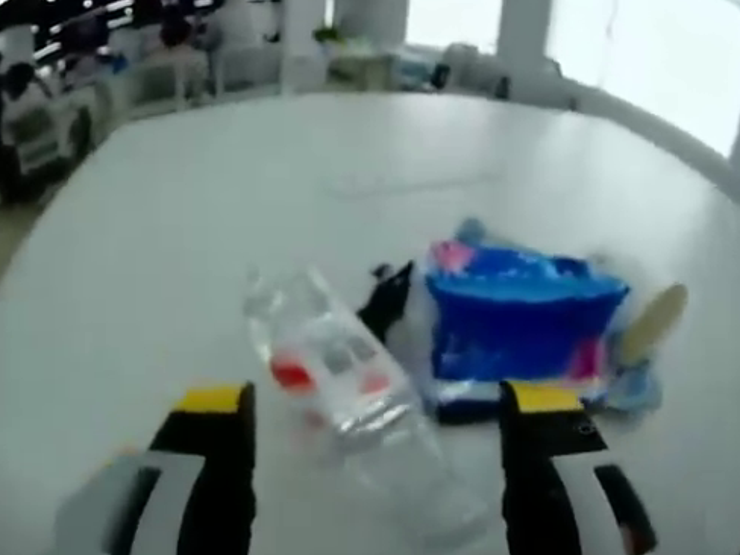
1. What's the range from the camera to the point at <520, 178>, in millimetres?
The point at <520, 178> lies at roughly 450 millimetres from the camera.
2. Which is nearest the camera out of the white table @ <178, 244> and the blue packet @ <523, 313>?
Of the white table @ <178, 244> and the blue packet @ <523, 313>, nearest the camera position is the blue packet.
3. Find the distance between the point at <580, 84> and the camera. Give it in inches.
The point at <580, 84> sits 72.1 inches from the camera.
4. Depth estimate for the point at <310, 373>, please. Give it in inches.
The range from the camera to the point at <310, 373> is 5.2 inches.
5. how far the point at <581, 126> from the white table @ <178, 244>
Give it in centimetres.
From the point at <581, 126> to the white table @ <178, 244> it is 134.3 centimetres.
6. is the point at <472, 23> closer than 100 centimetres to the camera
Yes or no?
no
